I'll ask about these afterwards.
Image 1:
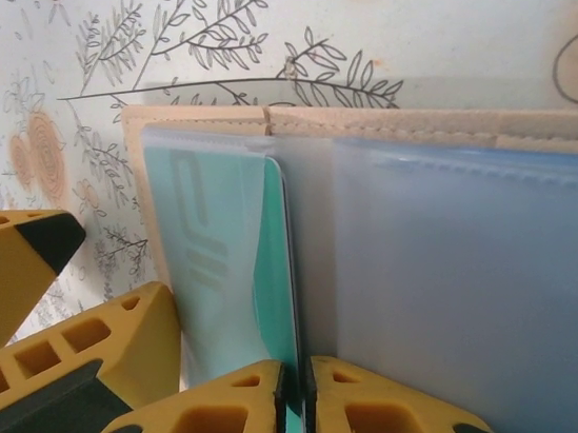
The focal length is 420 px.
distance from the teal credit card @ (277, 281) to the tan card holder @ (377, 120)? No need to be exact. 41 mm
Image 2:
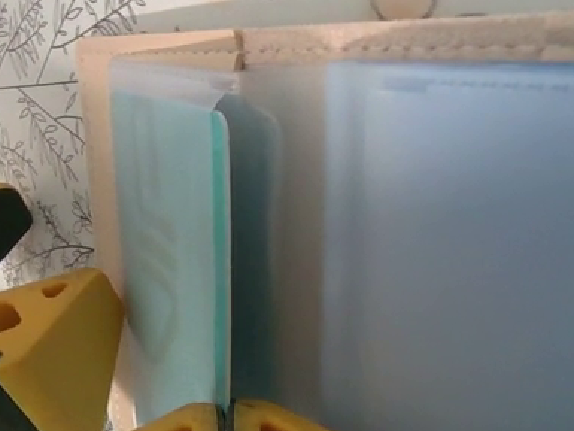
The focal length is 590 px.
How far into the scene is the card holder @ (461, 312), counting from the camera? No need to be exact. 77 mm
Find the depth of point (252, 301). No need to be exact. 103 mm
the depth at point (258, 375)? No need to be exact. 106 mm
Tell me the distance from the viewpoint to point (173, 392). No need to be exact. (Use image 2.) 118 mm
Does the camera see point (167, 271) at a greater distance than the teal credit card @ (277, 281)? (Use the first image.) yes
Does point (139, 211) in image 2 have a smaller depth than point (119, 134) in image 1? yes
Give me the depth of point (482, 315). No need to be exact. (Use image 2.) 75 mm
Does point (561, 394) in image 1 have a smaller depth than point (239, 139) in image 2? yes
